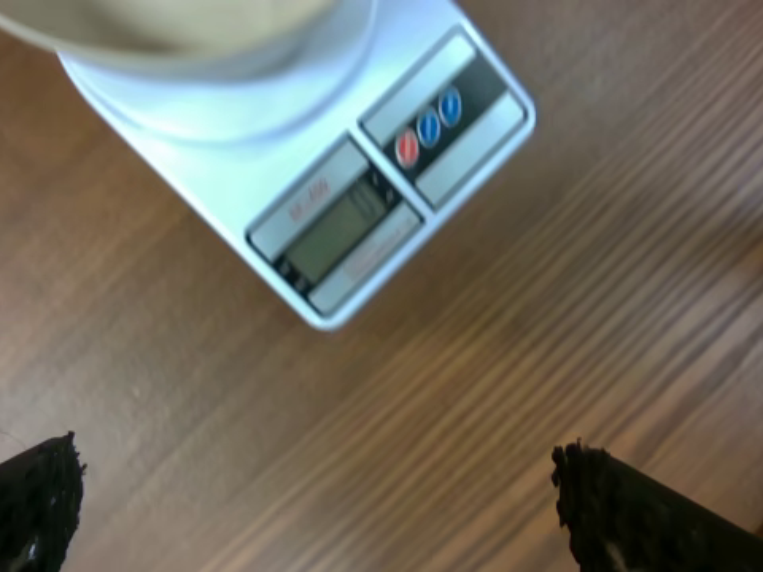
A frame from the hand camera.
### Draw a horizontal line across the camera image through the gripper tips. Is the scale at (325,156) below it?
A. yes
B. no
B

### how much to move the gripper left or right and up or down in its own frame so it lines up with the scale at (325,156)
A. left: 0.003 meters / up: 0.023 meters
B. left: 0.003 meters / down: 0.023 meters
A

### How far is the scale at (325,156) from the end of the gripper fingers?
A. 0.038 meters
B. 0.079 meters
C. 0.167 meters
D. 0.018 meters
C

